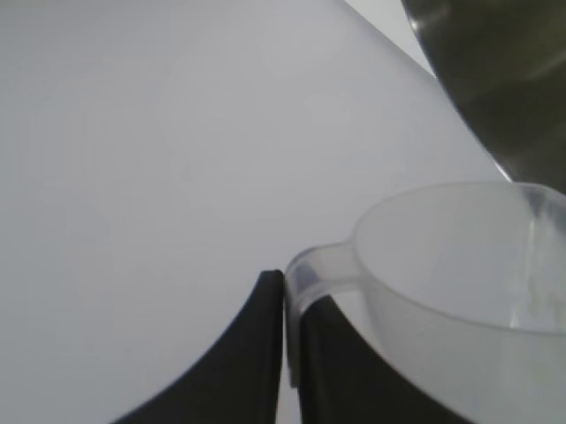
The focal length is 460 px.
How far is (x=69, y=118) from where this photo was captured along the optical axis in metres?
0.511

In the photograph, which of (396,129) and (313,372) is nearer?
(313,372)

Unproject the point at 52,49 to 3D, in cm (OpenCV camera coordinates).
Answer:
(-29.0, -18.5, 56.5)

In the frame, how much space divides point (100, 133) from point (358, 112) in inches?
10.95

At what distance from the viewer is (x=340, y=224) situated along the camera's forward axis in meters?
0.417

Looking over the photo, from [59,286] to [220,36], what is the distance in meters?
0.330

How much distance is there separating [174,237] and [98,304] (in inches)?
3.58

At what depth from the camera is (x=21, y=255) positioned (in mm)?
446

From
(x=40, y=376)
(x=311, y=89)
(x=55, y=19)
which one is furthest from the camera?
(x=55, y=19)

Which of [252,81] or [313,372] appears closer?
[313,372]

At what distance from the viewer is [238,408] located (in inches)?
2.49

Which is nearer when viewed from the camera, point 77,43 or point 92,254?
point 92,254

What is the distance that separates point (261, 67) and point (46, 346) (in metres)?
0.353

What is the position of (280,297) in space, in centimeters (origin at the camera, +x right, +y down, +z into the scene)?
(-0.2, 2.2, 10.3)

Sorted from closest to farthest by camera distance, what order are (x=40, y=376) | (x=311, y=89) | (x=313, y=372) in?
(x=313, y=372), (x=40, y=376), (x=311, y=89)

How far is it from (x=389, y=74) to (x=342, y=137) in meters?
0.091

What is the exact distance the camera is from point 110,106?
514 millimetres

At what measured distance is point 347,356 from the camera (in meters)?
0.080

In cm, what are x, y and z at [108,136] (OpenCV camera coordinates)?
(-19.5, -6.9, 49.6)

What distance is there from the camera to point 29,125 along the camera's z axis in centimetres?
51.2

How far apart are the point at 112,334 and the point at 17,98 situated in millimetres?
309

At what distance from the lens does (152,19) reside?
575 millimetres

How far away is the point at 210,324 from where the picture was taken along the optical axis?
1.341 ft
